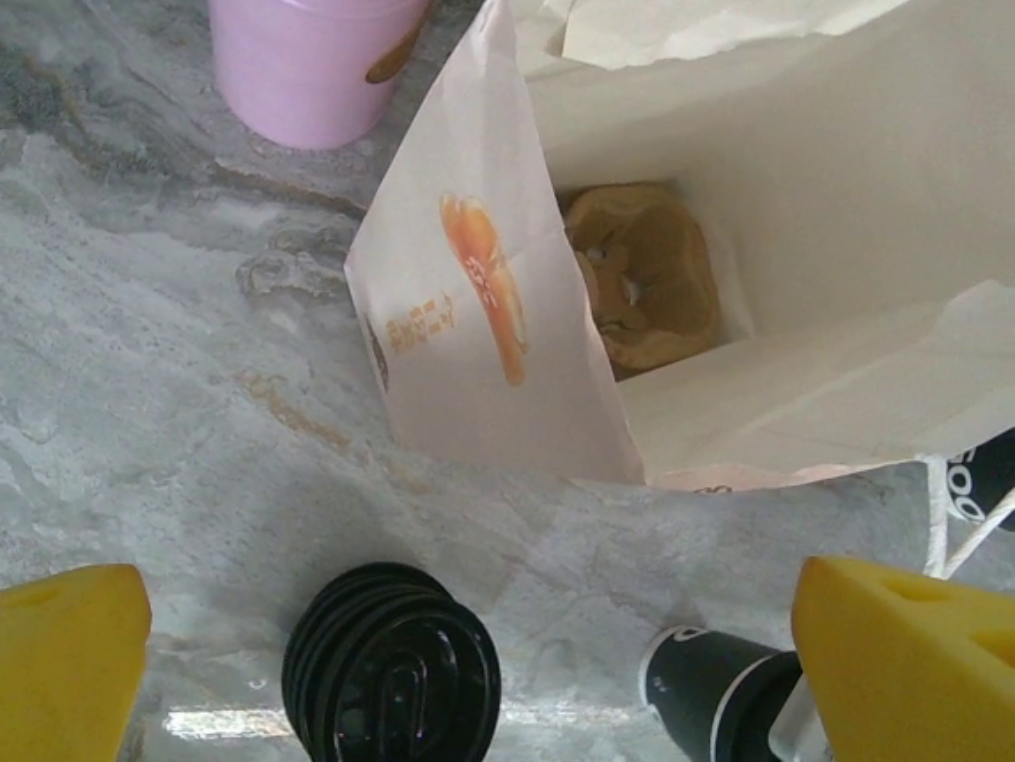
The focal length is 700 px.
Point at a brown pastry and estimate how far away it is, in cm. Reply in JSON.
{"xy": [470, 231], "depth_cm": 19.0}
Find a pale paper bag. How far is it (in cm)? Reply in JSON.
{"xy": [808, 69], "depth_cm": 28.2}
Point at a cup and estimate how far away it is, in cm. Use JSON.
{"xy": [312, 48], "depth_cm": 30.2}
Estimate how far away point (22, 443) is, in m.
0.346
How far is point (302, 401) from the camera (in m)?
0.386
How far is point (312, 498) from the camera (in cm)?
38.0
